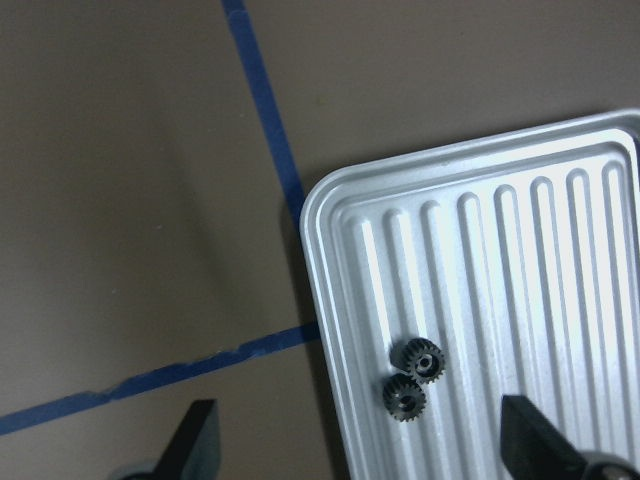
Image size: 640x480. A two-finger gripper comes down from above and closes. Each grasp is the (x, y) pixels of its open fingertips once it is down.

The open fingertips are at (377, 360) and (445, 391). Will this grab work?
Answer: Yes

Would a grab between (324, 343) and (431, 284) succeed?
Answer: No

